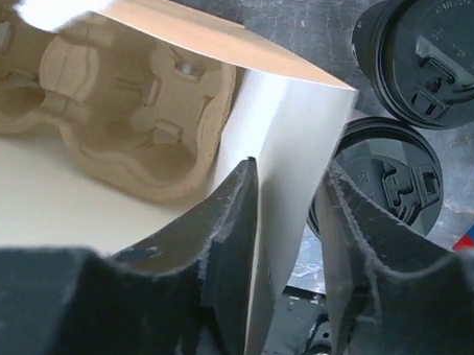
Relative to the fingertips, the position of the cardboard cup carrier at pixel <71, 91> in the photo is higher.
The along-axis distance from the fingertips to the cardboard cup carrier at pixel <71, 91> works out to 0.10 metres.
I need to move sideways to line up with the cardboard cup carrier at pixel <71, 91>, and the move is 0.13 metres left.
